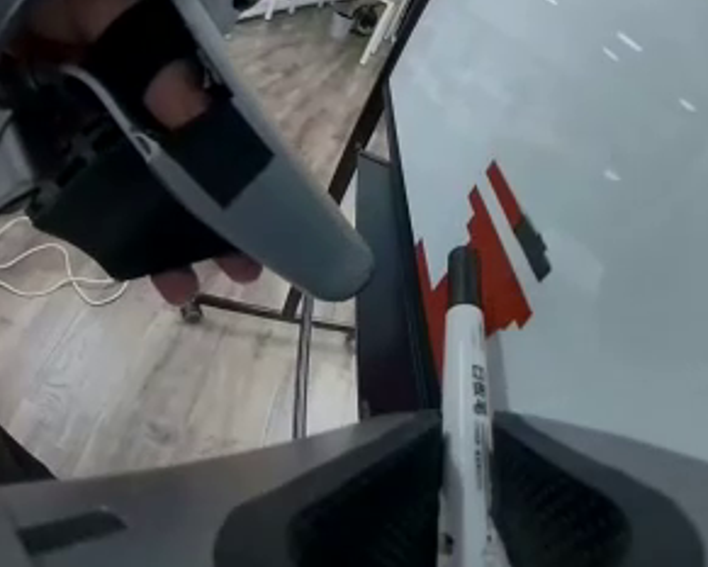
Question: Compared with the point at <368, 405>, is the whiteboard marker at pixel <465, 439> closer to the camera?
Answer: yep

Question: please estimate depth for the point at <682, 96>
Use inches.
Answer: The range from the camera to the point at <682, 96> is 3.3 in.

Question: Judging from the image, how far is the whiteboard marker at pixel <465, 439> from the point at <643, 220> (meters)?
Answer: Going straight from the whiteboard marker at pixel <465, 439> to the point at <643, 220> covers 0.097 m.

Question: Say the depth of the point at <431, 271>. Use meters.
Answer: The point at <431, 271> has a depth from the camera of 0.253 m.

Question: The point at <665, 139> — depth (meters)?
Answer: The point at <665, 139> sits 0.090 m from the camera.

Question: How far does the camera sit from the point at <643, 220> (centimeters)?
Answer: Relative to the camera, the point at <643, 220> sits at a depth of 9.7 cm.

